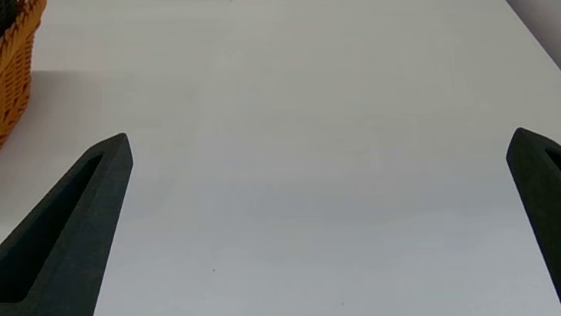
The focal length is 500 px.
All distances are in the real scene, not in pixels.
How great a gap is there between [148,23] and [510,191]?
1.516 feet

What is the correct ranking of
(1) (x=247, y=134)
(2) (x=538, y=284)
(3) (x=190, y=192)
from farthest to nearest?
1. (1) (x=247, y=134)
2. (3) (x=190, y=192)
3. (2) (x=538, y=284)

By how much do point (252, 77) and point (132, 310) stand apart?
28.8 cm

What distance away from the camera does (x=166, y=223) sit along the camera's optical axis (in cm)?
36.6

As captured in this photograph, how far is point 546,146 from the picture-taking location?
0.372 feet

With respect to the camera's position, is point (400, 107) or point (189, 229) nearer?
point (189, 229)

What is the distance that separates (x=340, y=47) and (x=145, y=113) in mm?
235

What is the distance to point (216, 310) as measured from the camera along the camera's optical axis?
30.8 centimetres

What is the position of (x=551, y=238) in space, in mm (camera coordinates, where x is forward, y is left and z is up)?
(106, -58, -17)

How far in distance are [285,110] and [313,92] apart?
0.042 metres

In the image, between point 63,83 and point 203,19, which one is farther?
point 203,19

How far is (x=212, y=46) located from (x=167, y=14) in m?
0.115

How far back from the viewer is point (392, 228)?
0.360 m

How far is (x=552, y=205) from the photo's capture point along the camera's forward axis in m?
0.106

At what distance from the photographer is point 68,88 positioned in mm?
509

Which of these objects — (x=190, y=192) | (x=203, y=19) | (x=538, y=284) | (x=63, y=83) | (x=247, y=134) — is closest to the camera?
(x=538, y=284)

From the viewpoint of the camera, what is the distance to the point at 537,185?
0.369 feet

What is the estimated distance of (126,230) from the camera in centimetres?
36.1

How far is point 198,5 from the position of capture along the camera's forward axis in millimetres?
662

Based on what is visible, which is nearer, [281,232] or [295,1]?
[281,232]

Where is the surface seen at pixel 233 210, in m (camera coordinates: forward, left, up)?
(0.375, 0.036, -0.040)

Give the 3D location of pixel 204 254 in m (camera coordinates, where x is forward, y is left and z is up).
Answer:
(0.343, 0.053, -0.067)

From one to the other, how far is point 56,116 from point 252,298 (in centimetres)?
28.5
